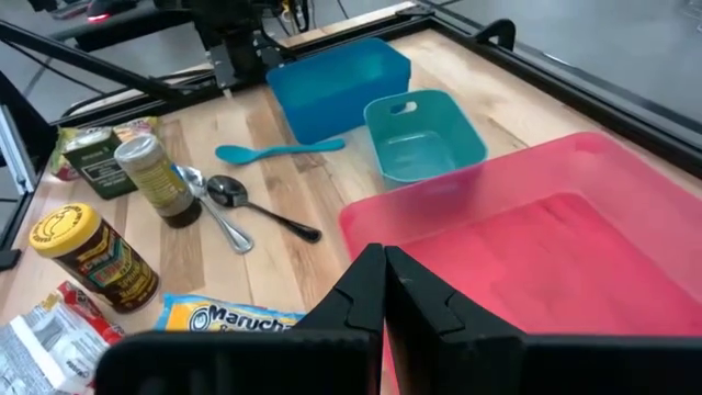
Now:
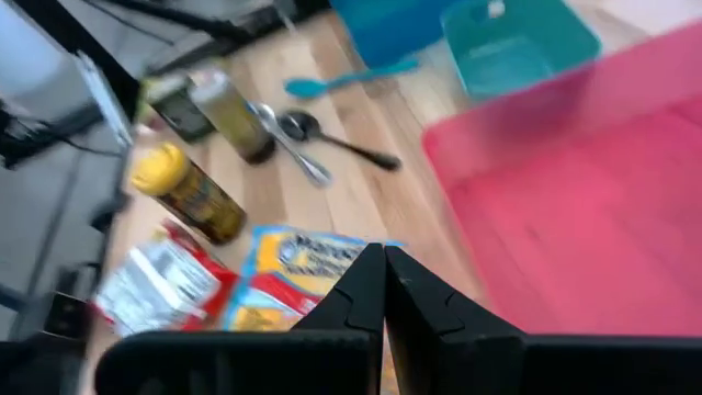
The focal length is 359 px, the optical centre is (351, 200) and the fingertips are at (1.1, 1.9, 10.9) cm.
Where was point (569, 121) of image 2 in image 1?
[466, 208]
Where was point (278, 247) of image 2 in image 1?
[189, 316]
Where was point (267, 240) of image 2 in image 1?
[178, 308]
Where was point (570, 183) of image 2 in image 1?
[467, 262]
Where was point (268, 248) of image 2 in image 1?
[179, 317]
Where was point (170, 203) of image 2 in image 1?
[72, 265]
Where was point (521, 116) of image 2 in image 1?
[428, 200]
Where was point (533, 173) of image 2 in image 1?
[437, 251]
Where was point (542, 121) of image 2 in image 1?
[443, 207]
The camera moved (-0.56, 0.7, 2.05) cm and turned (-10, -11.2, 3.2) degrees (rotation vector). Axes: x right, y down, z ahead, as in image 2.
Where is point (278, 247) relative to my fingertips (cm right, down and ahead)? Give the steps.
In image 1: (189, 316)
Lens distortion: small
Corrected for the turn = (189, 316) rotated by (10, 11.2, -3.2) degrees = (276, 251)
Disparity in y = 251 - 247 = 4 px, too small to triangulate
Depth by eye ~ 28.3 cm
Right of the camera = (x - centre x) * depth / focal length = (278 - 351) * 28.3 / 359 = -5.8 cm
Down from the camera = (y - centre y) * depth / focal length = (247 - 200) * 28.3 / 359 = 3.7 cm
Offset = (right, down, depth) - fingertips = (-5.8, 3.7, 28.3) - (1.1, 1.9, 10.9) = (-6.9, 1.8, 17.4) cm
Would the fingertips close on that exact spot? no
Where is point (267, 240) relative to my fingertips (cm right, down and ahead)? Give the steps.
In image 1: (178, 308)
Lens distortion: small
Corrected for the turn = (178, 308) rotated by (10, 11.2, -3.2) degrees = (266, 244)
Disparity in y = 244 - 240 = 4 px, too small to triangulate
Depth by eye ~ 29.0 cm
Right of the camera = (x - centre x) * depth / focal length = (267 - 351) * 29.0 / 359 = -6.8 cm
Down from the camera = (y - centre y) * depth / focal length = (240 - 200) * 29.0 / 359 = 3.2 cm
Offset = (right, down, depth) - fingertips = (-6.8, 3.2, 29.0) - (1.1, 1.9, 10.9) = (-7.9, 1.3, 18.1) cm
Would the fingertips close on that exact spot? no
